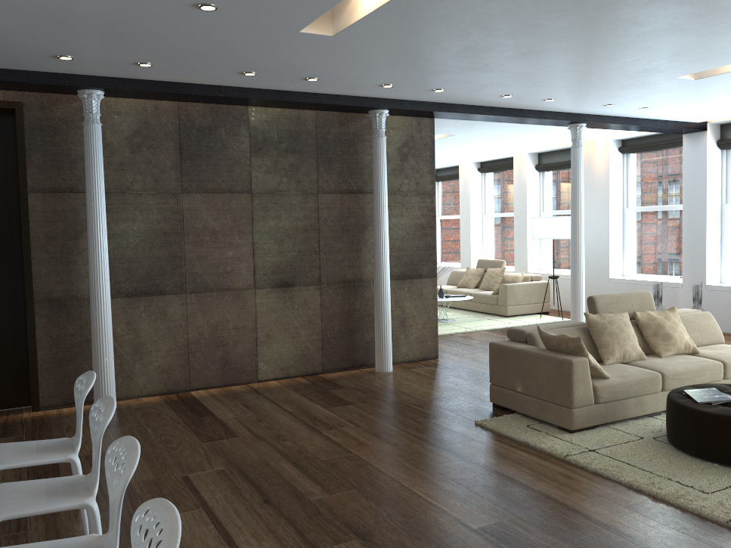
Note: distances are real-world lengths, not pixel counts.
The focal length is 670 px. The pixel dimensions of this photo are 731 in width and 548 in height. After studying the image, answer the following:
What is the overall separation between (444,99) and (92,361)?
448 cm

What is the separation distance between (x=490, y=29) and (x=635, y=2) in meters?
0.97

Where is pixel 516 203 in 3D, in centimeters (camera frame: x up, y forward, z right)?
(140, 1334, 301)

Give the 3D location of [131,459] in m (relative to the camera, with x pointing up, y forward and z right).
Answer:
(-0.66, 2.39, -0.83)

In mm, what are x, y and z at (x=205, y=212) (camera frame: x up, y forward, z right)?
(628, 6772, -1621)

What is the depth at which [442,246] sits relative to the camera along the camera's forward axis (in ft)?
53.6

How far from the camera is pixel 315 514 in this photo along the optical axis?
3.81 metres

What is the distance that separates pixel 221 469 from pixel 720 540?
3.00m

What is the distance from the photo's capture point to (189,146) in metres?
6.66

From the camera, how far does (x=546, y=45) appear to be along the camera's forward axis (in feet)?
17.1

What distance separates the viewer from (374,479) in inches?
170

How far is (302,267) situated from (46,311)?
8.35 feet

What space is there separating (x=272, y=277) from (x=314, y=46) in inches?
110

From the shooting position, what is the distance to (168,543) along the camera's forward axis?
175cm

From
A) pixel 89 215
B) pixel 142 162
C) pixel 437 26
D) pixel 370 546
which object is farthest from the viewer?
pixel 142 162

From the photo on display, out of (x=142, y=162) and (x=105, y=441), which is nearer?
(x=105, y=441)

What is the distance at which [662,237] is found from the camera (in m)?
10.8

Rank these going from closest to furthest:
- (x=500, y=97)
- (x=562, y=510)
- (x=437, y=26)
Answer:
(x=562, y=510)
(x=437, y=26)
(x=500, y=97)

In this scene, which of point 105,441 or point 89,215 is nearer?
point 105,441

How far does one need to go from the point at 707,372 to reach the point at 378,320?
129 inches

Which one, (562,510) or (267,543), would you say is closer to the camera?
(267,543)

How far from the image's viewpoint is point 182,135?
663cm

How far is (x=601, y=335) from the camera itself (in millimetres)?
5846
